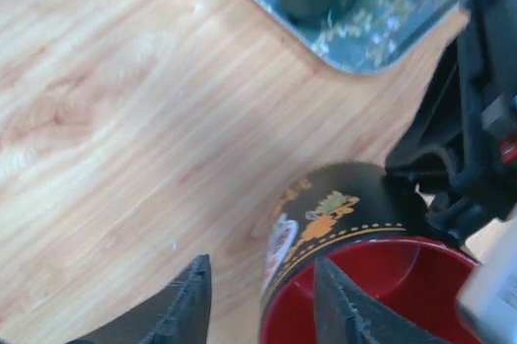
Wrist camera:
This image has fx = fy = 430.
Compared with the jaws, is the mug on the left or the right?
Right
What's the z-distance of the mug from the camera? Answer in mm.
~185 mm
